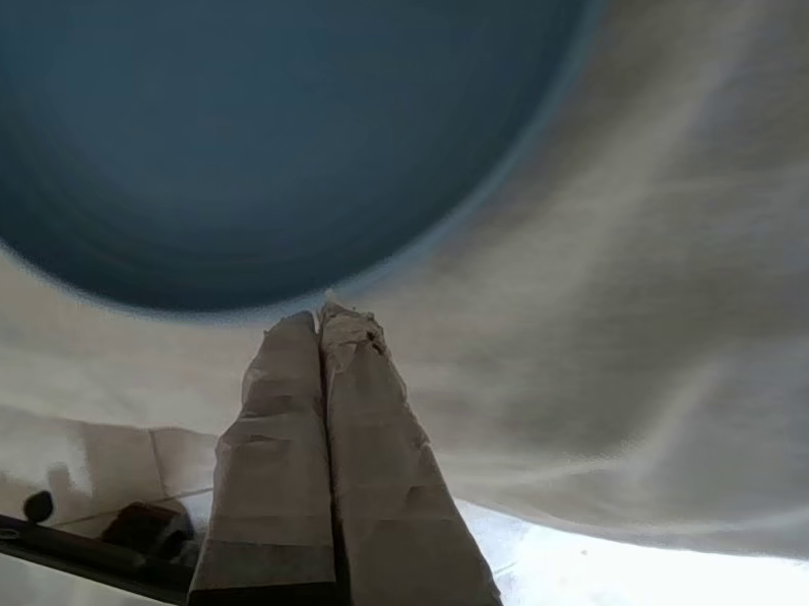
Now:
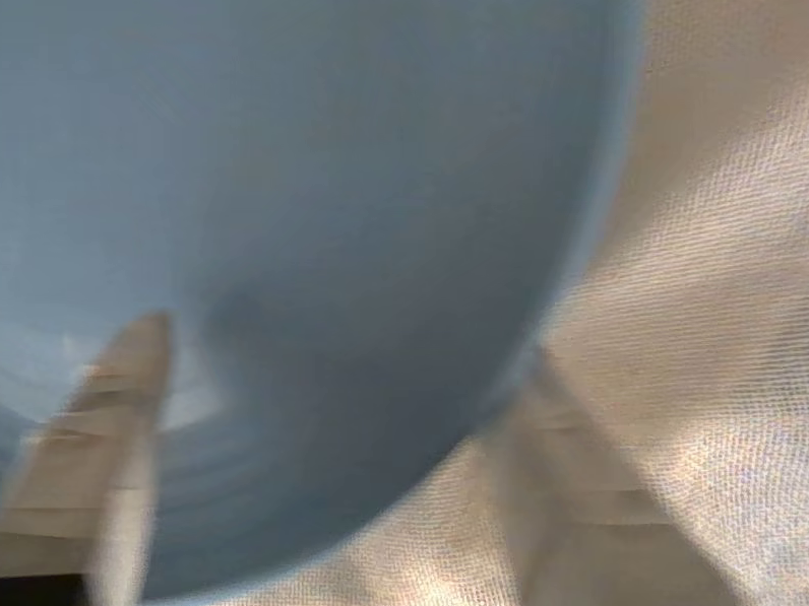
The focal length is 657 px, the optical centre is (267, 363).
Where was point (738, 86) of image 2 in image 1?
out of view
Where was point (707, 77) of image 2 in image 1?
out of view
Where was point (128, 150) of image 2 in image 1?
out of view
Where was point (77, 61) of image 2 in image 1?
out of view
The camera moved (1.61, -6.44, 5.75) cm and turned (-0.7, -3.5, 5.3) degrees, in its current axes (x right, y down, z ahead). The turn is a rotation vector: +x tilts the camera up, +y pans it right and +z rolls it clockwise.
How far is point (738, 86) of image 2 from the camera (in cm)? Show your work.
Same point in image 1: out of view, so can't triangulate
Estimated depth ≈ 9.7 cm
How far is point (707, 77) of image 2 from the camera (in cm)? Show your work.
Same point in image 1: out of view, so can't triangulate
Estimated depth ≈ 9.8 cm
